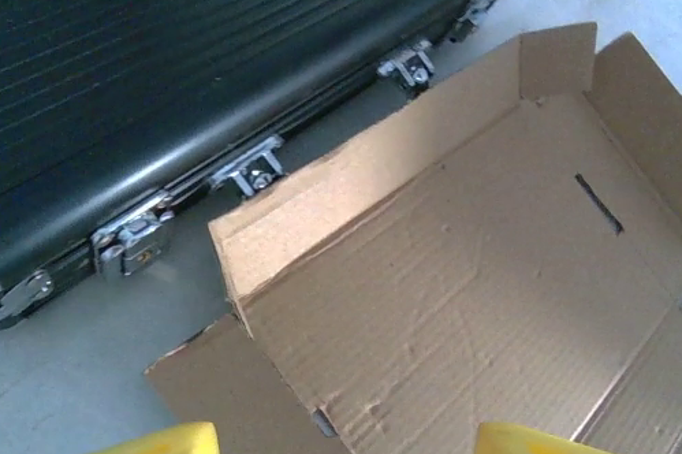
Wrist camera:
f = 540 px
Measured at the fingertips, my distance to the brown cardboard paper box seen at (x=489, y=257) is 18 cm.
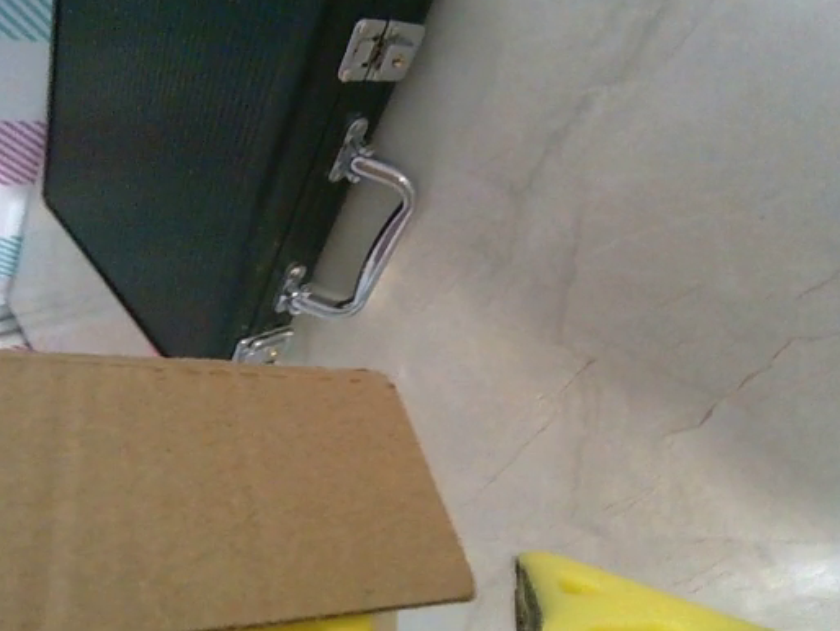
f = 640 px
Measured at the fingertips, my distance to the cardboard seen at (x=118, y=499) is 5 cm.
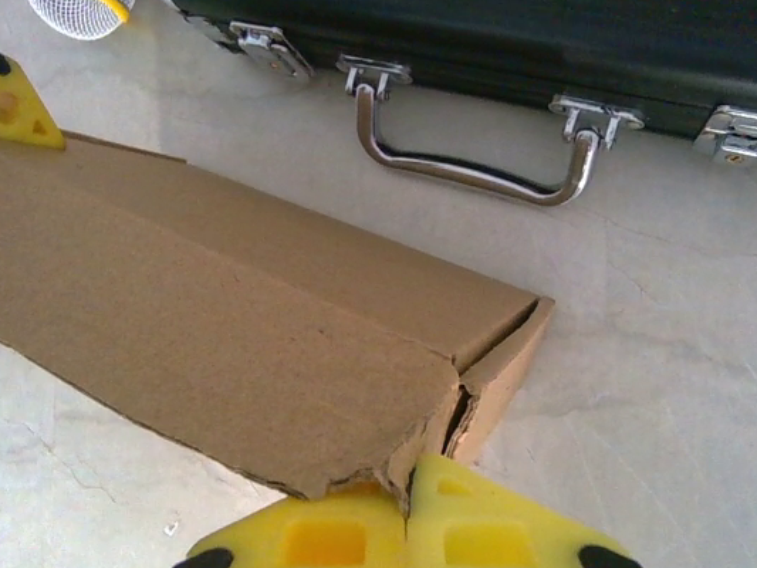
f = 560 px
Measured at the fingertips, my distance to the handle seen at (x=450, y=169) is 17 cm.
